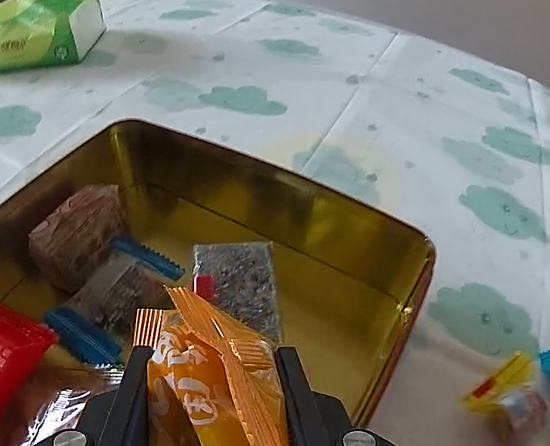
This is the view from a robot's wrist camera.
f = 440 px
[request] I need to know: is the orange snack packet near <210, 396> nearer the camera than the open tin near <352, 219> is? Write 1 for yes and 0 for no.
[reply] 1
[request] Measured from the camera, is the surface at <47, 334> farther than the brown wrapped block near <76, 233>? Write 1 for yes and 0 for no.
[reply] 0
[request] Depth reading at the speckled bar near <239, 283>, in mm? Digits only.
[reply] 178
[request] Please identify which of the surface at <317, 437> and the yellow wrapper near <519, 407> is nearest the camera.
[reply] surface at <317, 437>
